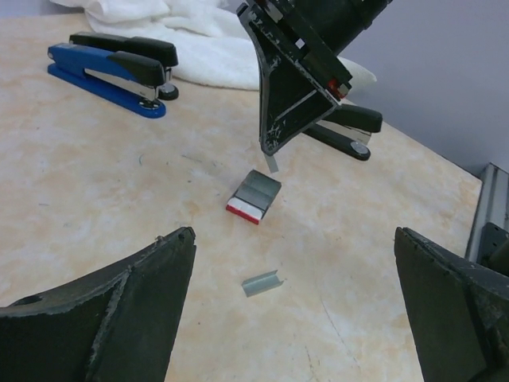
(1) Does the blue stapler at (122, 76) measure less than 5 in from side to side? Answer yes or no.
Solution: yes
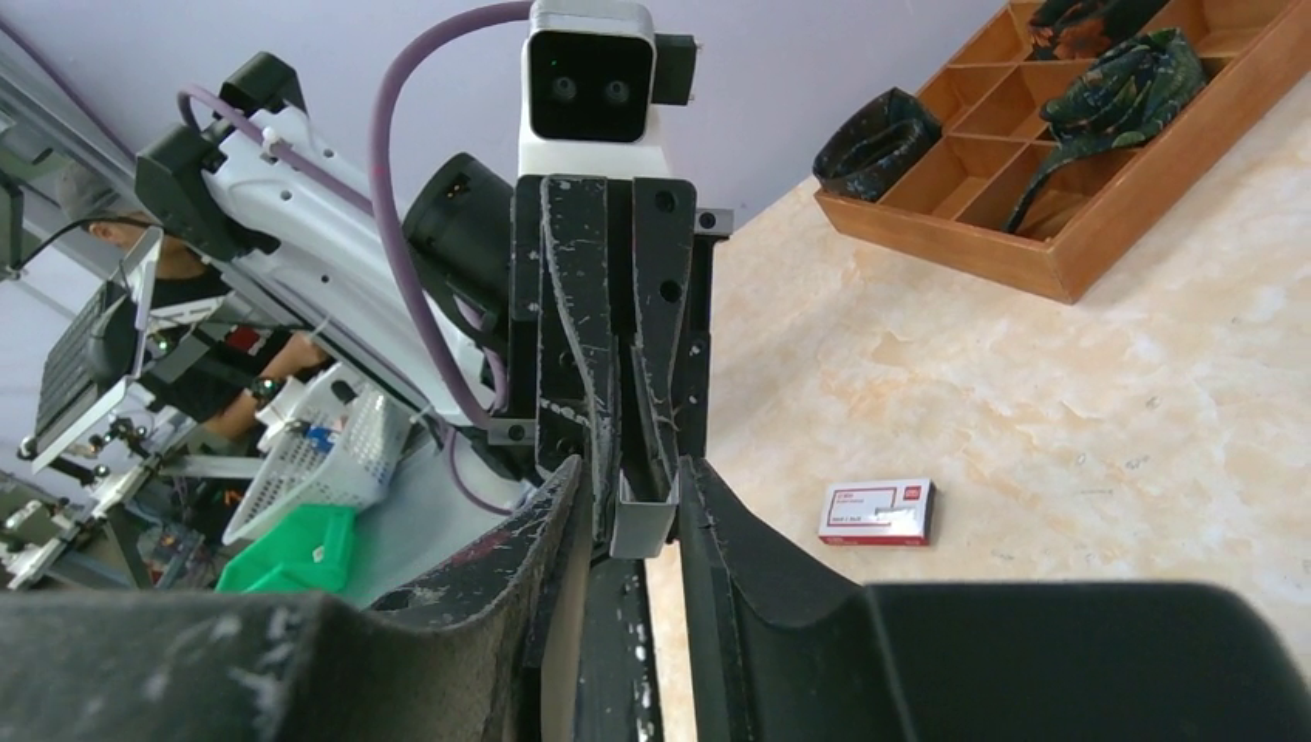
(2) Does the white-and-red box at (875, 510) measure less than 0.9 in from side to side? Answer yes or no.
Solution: no
